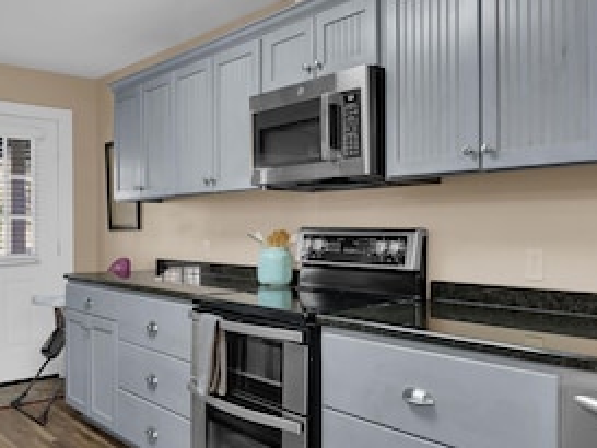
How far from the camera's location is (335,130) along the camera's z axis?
231 cm

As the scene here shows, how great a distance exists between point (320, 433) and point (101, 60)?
12.2ft

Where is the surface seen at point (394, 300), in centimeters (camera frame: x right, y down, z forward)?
(42, 32, 243)

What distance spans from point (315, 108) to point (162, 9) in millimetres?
1658

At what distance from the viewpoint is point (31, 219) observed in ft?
16.5

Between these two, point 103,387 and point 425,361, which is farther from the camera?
point 103,387

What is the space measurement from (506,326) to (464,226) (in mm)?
684

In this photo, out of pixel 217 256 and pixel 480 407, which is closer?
pixel 480 407

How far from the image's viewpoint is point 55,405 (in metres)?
4.29

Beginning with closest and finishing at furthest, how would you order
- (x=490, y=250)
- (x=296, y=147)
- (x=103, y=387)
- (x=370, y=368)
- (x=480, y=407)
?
(x=480, y=407) → (x=370, y=368) → (x=490, y=250) → (x=296, y=147) → (x=103, y=387)

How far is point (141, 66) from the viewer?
491cm

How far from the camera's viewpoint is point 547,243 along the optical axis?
1.99 metres

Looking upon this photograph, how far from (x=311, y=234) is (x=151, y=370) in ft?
3.33

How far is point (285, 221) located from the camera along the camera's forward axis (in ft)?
10.8

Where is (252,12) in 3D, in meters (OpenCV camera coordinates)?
(-0.24, -1.25, 3.66)

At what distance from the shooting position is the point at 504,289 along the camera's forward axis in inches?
83.1

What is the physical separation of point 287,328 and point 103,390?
1829mm

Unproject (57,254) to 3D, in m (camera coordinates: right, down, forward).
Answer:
(-1.88, 0.26, 5.12)

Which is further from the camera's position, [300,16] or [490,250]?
[300,16]

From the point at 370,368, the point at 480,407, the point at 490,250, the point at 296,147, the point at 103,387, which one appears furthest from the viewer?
the point at 103,387

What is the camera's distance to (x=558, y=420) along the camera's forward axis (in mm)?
1281

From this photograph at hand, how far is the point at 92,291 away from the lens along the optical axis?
3.61 m

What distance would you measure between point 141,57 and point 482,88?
3.47 m
